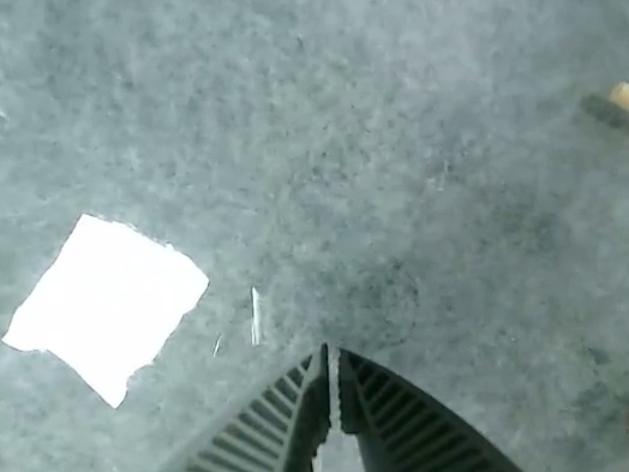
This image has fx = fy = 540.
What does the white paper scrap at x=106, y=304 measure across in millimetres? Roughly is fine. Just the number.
32
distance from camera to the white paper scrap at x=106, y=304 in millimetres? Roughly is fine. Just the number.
135
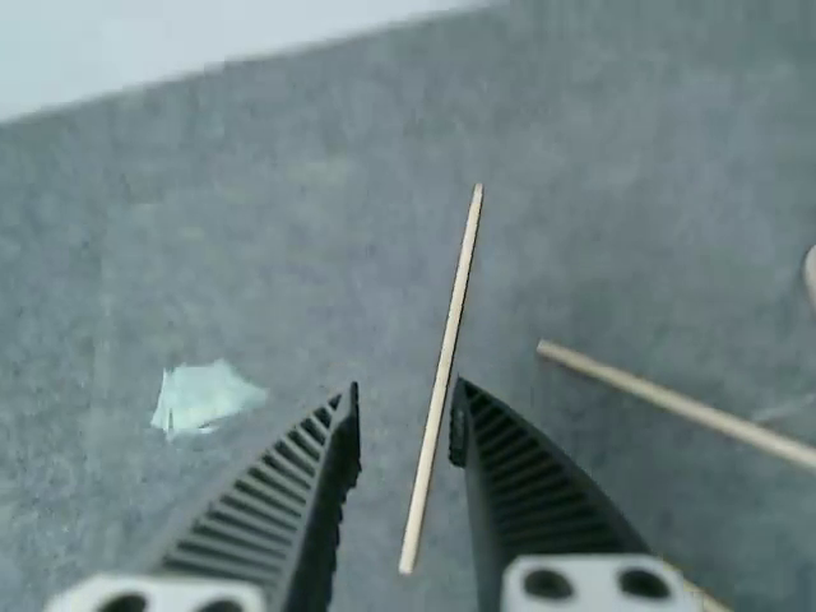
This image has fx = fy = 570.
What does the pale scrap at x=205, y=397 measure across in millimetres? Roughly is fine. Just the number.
36
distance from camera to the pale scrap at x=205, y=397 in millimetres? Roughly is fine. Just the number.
288
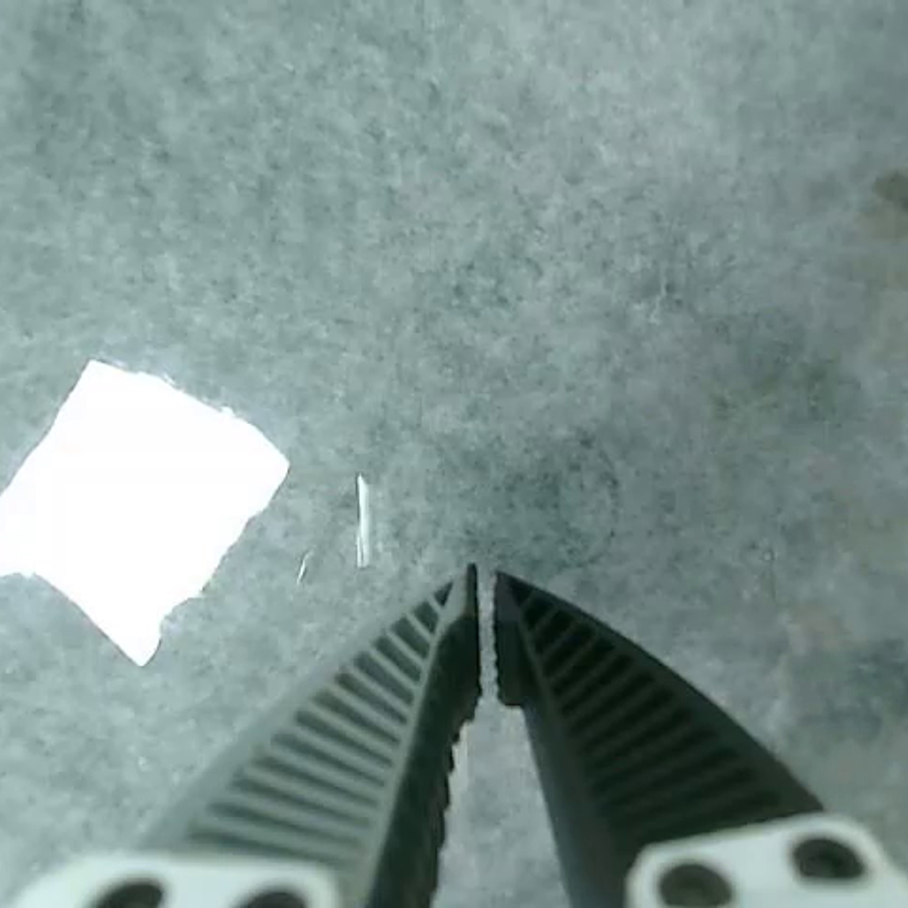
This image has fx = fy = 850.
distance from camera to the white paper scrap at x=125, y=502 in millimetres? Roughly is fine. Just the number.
135
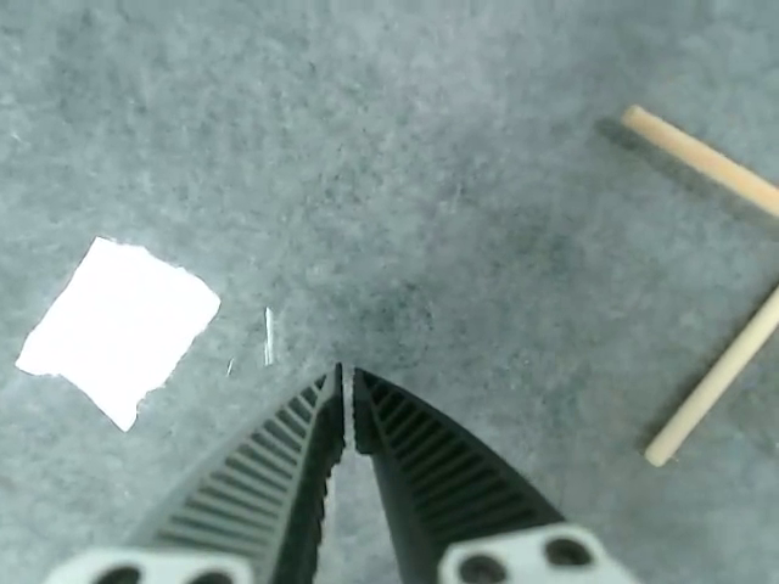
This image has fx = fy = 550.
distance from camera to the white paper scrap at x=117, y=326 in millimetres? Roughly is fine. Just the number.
137
